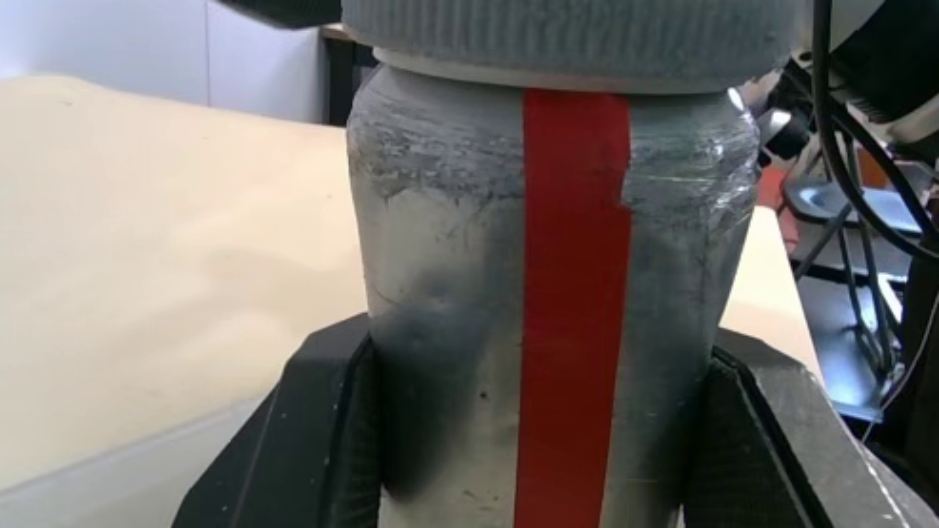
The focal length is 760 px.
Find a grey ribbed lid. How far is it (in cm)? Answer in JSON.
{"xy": [498, 12], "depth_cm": 6.4}
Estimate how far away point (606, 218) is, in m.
0.067
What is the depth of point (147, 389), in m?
0.314
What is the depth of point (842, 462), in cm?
6.6
